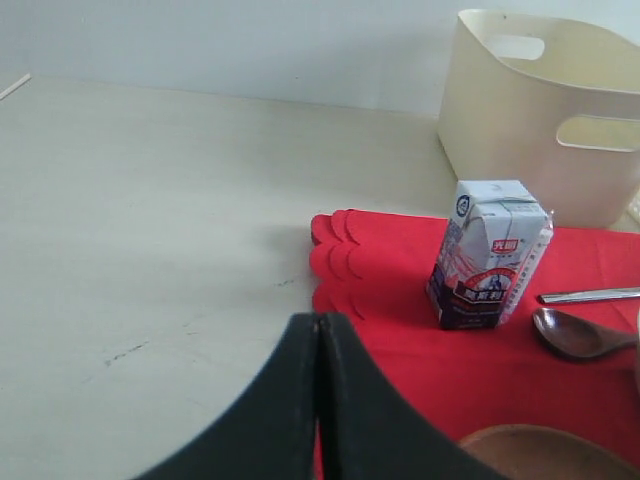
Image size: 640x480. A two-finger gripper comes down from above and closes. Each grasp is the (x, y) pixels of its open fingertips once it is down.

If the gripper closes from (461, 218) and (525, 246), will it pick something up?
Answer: No

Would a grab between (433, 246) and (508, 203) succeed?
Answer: Yes

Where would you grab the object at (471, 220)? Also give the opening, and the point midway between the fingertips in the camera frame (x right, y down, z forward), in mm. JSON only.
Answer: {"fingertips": [[431, 210], [561, 257]], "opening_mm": 85, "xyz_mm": [115, 10, 324]}

